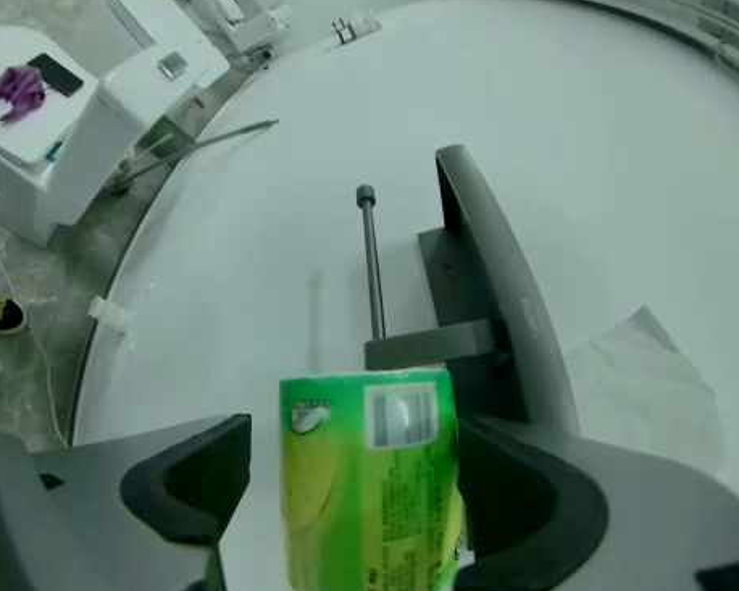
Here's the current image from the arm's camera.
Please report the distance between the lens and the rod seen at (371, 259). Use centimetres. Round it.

17

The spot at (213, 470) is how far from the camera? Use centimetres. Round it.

5

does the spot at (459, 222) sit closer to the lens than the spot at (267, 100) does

yes

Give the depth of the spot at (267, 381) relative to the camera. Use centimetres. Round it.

24

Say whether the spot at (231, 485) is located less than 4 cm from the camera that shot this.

no

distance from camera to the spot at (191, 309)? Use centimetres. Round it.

34

